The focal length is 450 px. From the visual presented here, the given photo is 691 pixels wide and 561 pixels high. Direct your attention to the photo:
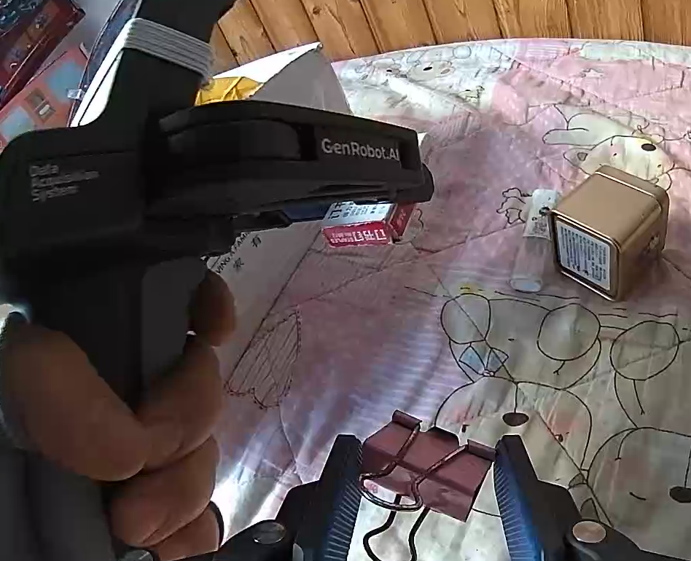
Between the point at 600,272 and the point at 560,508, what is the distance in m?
0.165

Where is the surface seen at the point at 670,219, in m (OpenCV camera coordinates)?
(0.196, -0.044, 0.221)

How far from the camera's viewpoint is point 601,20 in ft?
1.332

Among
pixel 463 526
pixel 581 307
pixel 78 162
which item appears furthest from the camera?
pixel 581 307

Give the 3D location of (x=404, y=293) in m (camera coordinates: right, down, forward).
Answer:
(0.036, 0.008, 0.271)

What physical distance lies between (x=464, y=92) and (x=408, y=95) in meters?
0.067

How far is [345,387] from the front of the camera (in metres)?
0.242

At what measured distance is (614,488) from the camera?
146 millimetres

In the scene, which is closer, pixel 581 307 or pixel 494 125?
pixel 581 307

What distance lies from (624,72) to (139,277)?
0.460 meters

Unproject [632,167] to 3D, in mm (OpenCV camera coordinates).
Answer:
(198, -87, 265)

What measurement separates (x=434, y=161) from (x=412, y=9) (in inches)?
12.49

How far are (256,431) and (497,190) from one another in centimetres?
22.6

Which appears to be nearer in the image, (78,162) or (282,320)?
(78,162)

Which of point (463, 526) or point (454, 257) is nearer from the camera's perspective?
point (463, 526)

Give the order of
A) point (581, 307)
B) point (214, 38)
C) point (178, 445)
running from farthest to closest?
point (214, 38), point (581, 307), point (178, 445)

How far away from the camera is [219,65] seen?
0.745 meters

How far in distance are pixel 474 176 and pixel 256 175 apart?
260mm

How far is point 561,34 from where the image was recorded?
45.0 cm

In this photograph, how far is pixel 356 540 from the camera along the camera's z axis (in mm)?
181

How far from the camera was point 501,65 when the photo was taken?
44.3cm

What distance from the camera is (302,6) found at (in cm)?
58.5

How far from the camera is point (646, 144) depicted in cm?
27.0
